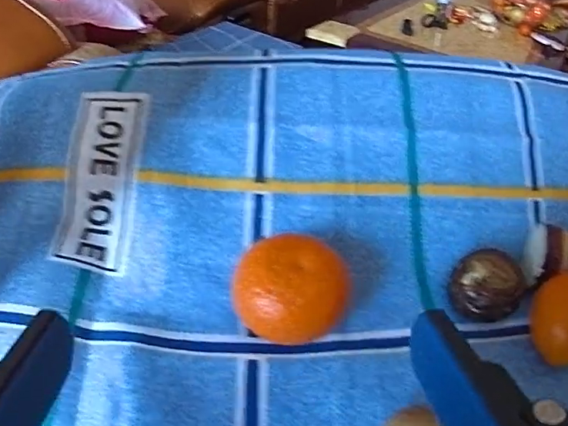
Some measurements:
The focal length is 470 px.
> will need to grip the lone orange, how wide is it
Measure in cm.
4.8 cm
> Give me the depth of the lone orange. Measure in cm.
17.0 cm
